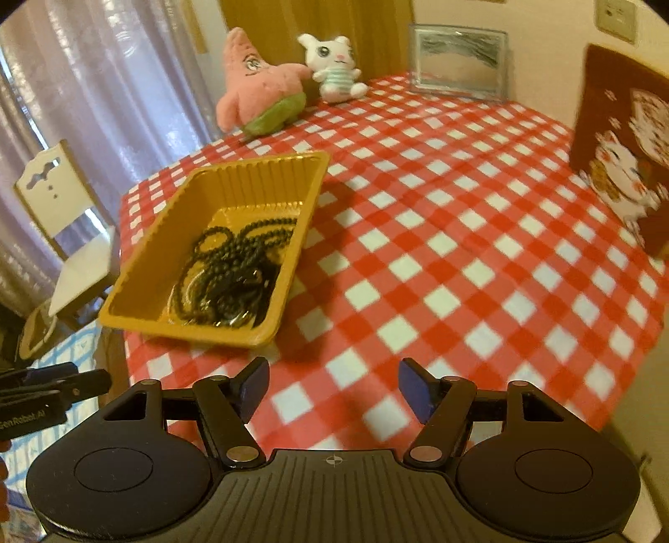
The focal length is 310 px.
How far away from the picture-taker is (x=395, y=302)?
292 mm

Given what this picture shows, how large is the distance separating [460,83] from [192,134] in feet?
4.12

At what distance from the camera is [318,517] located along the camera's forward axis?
40 mm

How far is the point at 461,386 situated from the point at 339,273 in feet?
0.81

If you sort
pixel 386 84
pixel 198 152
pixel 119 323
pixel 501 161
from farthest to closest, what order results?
pixel 386 84 → pixel 198 152 → pixel 501 161 → pixel 119 323

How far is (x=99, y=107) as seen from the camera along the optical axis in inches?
35.97

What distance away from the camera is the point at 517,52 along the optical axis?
43.9cm

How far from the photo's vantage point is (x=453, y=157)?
0.42m

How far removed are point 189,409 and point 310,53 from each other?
2.336 feet

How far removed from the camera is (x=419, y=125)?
498 mm

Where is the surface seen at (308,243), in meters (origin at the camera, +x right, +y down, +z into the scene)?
(-0.031, -0.053, 0.363)

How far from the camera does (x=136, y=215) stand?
0.49m

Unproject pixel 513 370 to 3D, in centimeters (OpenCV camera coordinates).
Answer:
(15.0, 6.9, 22.5)

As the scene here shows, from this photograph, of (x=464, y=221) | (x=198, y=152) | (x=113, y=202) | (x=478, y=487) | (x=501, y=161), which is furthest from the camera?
(x=113, y=202)

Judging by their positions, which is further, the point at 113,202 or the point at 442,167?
the point at 113,202

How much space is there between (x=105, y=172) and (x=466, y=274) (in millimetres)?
1579

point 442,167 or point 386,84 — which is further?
point 386,84

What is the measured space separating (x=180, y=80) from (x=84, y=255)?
3.058 ft

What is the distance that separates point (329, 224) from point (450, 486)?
1.155 feet

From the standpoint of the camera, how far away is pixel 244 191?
413 mm

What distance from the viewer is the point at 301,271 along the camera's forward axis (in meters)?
0.34

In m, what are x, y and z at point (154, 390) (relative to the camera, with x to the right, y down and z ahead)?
(-0.052, 0.030, 0.076)
